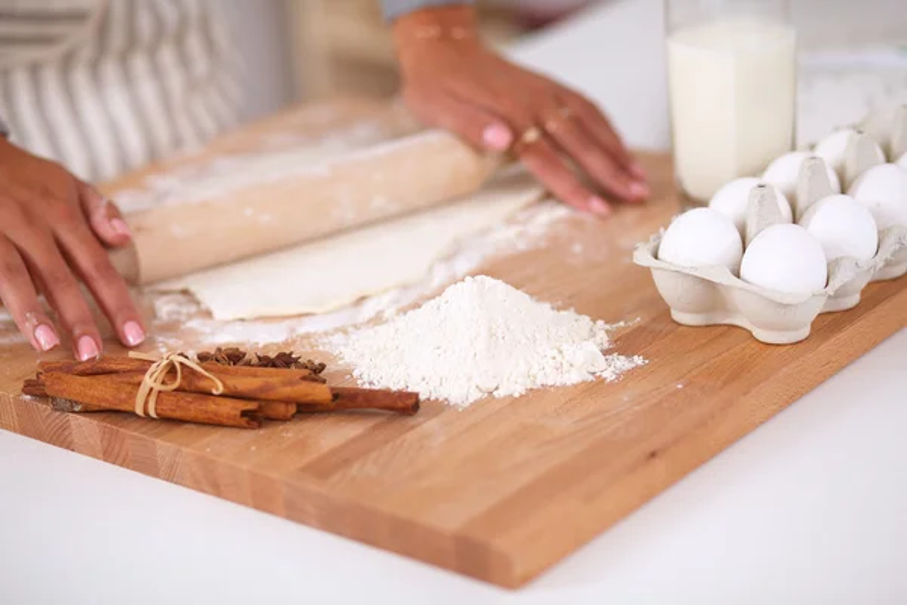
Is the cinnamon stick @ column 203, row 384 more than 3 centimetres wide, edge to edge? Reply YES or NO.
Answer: NO
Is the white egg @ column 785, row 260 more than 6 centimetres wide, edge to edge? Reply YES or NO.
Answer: NO
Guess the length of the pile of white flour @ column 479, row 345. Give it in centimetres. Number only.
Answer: 15
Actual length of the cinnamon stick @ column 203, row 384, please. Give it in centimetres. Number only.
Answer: 14
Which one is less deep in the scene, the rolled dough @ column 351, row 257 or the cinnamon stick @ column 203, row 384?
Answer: cinnamon stick
